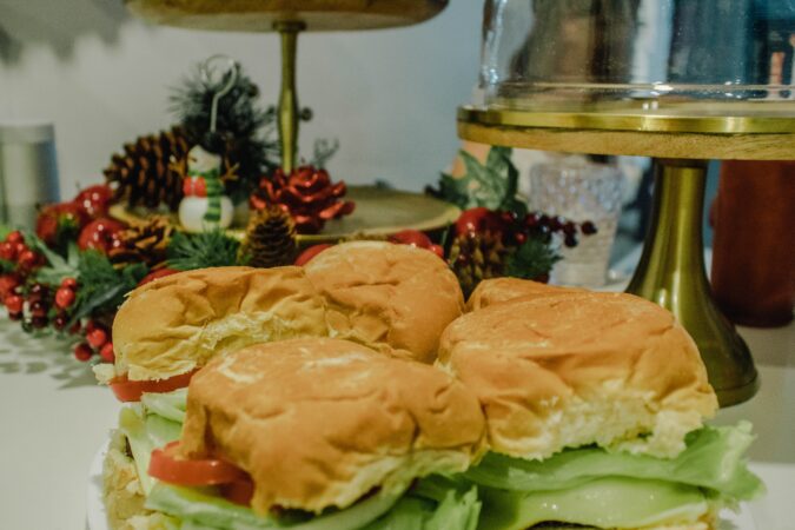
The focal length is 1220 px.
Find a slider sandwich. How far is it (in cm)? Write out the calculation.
Pixel: (205, 323)
Edge pixels: (94, 368), (313, 287)
Apparent size = √((313 - 94)² + (368 - 287)²) = 233 px
Real size ≈ 9.2 cm
Depth = focal length · real size / apparent size = 1220 · 9.2 / 233 = 48.2 cm
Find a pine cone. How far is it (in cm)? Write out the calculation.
Pixel: (304, 197)
Edge pixels: (257, 190), (353, 206)
Apparent size = √((353 - 257)² + (206 - 190)²) = 97 px
Real size ≈ 5.4 cm
Depth = focal length · real size / apparent size = 1220 · 5.4 / 97 = 67.9 cm
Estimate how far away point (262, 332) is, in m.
0.489
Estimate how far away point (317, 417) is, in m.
0.403
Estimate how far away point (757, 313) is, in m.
0.713
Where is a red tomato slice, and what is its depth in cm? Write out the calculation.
Pixel: (192, 469)
Edge pixels: (150, 462), (247, 477)
Apparent size = √((247 - 150)² + (477 - 462)²) = 98 px
Real size ≈ 3.4 cm
Depth = focal length · real size / apparent size = 1220 · 3.4 / 98 = 42.3 cm
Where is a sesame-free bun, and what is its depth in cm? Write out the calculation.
Pixel: (329, 421)
Edge pixels: (187, 413), (482, 428)
Apparent size = √((482 - 187)² + (428 - 413)²) = 295 px
Real size ≈ 9.9 cm
Depth = focal length · real size / apparent size = 1220 · 9.9 / 295 = 40.9 cm
